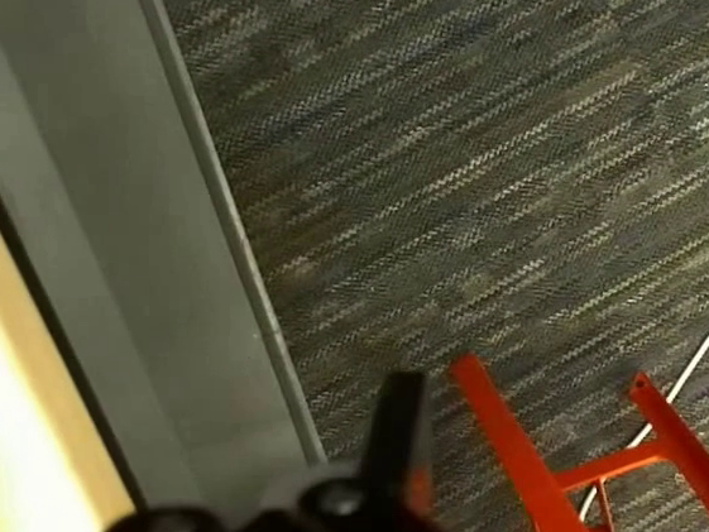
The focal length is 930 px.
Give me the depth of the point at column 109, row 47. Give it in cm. 120.0 centimeters
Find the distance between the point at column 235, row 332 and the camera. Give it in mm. 1318 millimeters
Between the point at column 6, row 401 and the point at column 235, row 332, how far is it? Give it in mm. 1070 millimeters
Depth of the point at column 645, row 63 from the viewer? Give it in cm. 128.5 centimeters
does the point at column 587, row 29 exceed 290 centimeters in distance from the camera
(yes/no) no
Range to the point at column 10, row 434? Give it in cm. 25.2 centimeters
